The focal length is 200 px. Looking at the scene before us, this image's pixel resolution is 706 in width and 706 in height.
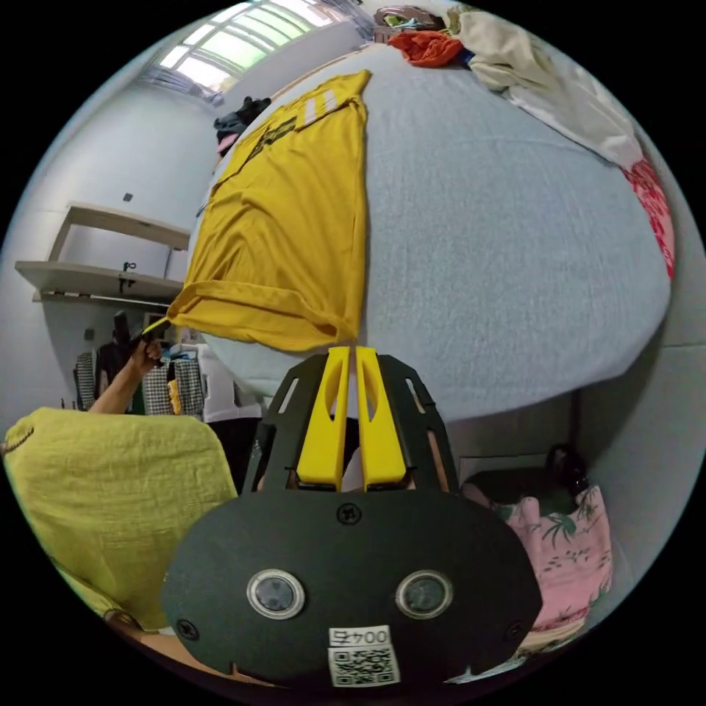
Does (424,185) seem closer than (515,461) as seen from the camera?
Yes

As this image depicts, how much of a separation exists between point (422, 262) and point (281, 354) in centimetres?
24.9

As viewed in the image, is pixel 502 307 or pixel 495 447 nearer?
pixel 502 307

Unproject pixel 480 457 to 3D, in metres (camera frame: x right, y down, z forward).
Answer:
(0.800, 0.624, 1.081)

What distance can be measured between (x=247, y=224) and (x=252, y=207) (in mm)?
55

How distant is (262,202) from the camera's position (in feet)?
1.189

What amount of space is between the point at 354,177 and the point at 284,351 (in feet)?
0.999

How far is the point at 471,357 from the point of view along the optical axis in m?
0.193

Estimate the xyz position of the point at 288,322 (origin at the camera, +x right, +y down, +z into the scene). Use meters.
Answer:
(-0.105, -0.058, 0.310)

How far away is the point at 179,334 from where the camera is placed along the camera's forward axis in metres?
1.712

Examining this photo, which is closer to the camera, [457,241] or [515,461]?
[457,241]

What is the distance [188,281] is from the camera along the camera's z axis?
1.755ft

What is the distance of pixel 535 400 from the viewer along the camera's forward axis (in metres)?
0.161

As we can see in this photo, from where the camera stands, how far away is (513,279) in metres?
0.169

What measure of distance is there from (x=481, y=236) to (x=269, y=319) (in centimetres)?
33.4

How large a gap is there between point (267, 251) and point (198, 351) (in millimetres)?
1675

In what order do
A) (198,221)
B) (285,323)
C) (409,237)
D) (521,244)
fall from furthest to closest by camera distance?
(198,221)
(285,323)
(409,237)
(521,244)

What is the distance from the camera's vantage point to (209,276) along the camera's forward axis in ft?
1.500

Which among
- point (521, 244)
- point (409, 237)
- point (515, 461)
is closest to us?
point (521, 244)

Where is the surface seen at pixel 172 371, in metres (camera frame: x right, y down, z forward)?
(-1.464, 0.101, 1.257)

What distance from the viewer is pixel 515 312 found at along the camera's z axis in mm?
170

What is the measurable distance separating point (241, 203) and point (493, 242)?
604 mm

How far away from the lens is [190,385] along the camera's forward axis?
1310mm
